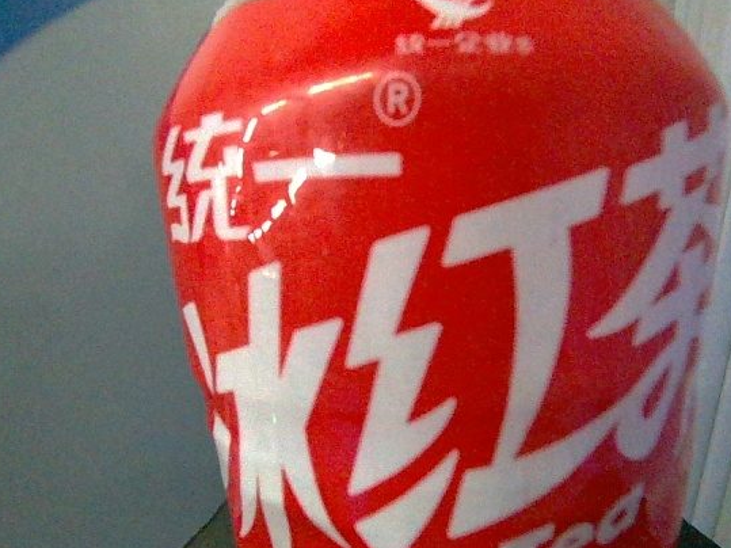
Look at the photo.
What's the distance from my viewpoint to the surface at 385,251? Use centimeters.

5.8

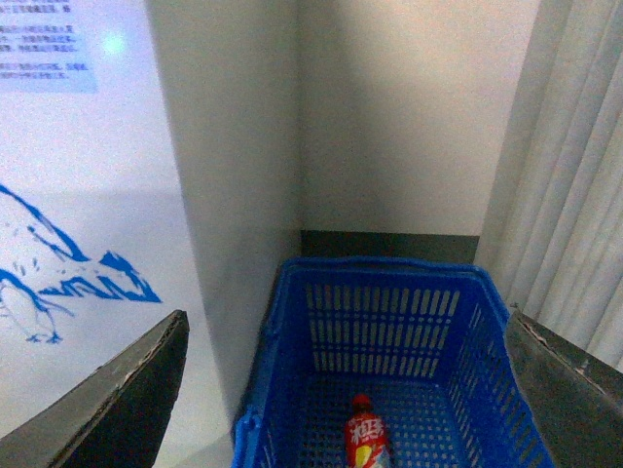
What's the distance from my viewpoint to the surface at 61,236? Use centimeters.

27.4

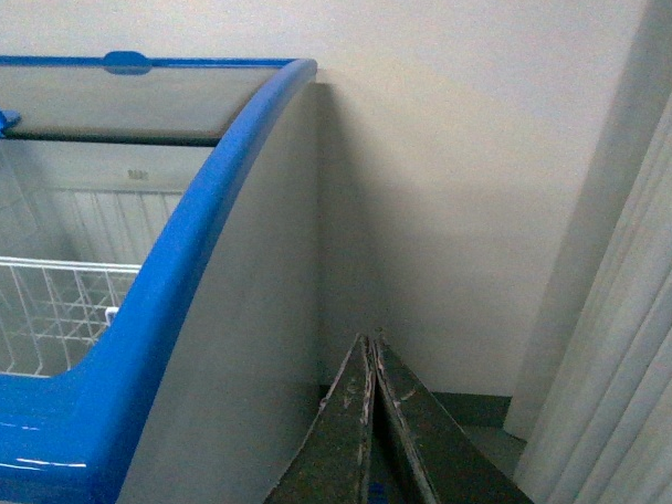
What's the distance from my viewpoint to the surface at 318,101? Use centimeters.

64.5

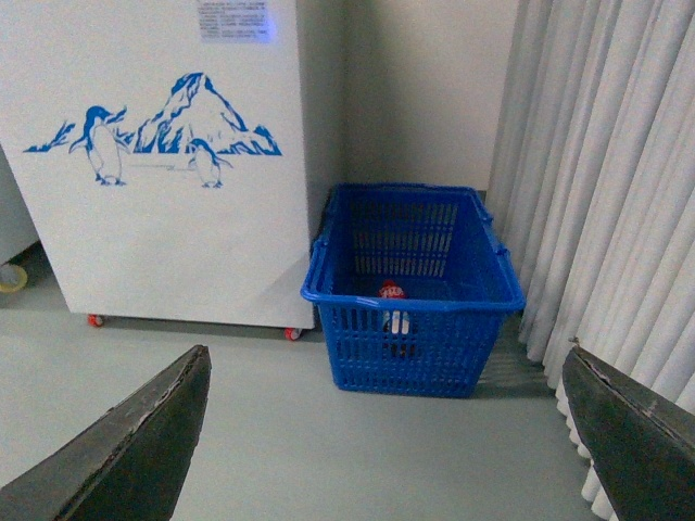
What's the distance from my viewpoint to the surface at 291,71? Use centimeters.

62.6

